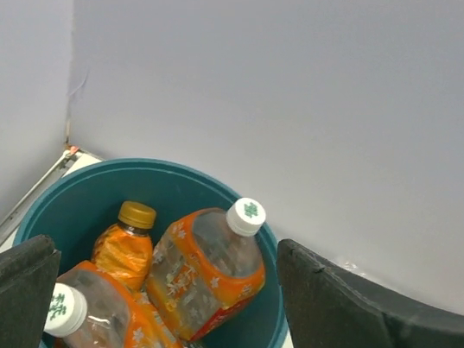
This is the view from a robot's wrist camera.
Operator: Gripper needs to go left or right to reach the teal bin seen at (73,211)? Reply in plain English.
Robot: Aligning the TCP with the teal bin seen at (73,211) requires a shift to the left.
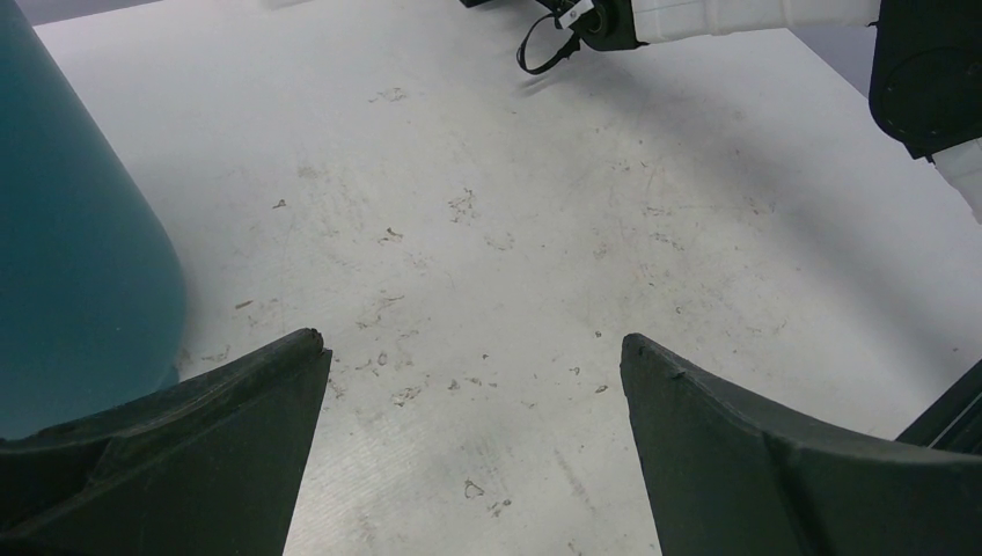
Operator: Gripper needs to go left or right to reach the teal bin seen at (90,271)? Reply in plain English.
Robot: Aligning the TCP with the teal bin seen at (90,271) requires a shift to the left.
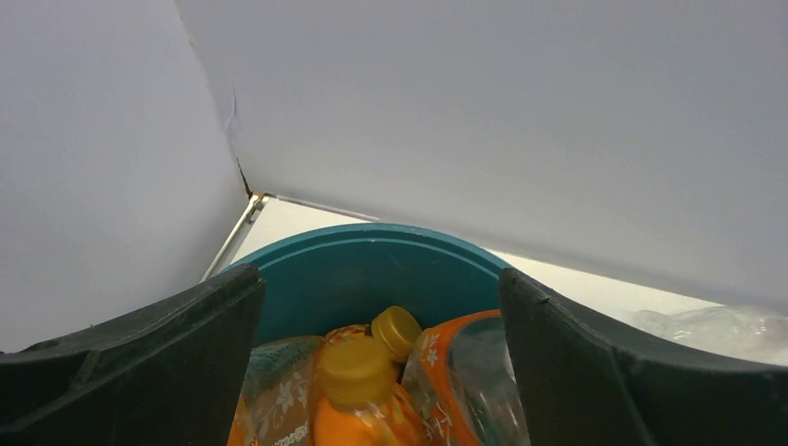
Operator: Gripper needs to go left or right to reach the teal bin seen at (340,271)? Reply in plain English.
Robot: Aligning the TCP with the teal bin seen at (340,271) requires a shift to the left.
